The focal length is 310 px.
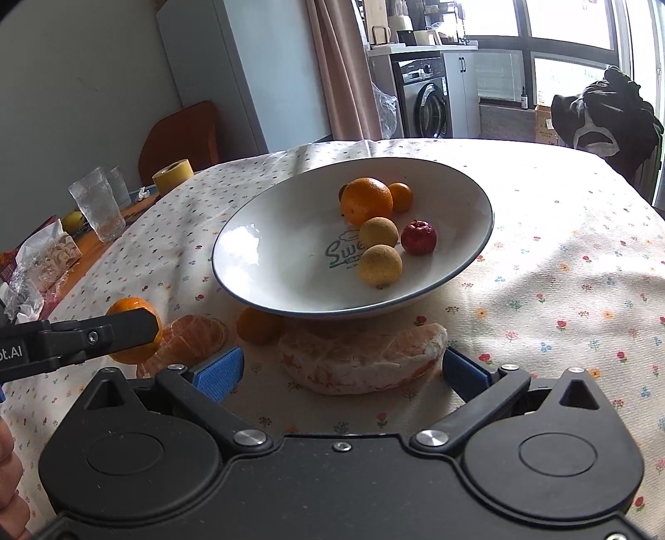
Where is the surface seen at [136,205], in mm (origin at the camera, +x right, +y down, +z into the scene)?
(-448, -150, 558)

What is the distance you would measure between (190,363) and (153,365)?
0.088 feet

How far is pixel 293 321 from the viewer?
0.613ft

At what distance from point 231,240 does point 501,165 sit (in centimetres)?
31.0

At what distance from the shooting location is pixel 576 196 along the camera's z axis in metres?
0.240

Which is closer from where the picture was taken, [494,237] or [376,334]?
[376,334]

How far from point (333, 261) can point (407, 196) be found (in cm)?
8.7

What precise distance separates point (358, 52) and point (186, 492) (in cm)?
136.2

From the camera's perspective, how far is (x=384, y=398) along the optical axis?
143mm

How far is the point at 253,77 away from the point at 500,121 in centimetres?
219.1

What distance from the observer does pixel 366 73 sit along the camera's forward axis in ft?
3.567

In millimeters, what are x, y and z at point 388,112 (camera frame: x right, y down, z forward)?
(228, -780, 1346)

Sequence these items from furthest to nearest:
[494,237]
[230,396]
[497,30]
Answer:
[497,30], [494,237], [230,396]

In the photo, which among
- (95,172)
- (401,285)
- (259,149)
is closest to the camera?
(401,285)

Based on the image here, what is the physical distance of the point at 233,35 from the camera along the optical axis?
717mm

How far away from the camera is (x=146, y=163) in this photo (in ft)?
3.472

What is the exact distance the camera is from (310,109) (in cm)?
105.7

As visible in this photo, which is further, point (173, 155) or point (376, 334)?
point (173, 155)

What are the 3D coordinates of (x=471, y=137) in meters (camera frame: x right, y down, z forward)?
(1.054, -1.107, 2.188)

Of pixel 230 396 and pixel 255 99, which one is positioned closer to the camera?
pixel 230 396

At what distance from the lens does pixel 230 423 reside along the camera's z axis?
2.39 inches

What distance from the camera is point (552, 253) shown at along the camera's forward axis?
190mm

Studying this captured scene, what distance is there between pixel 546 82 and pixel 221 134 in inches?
97.08
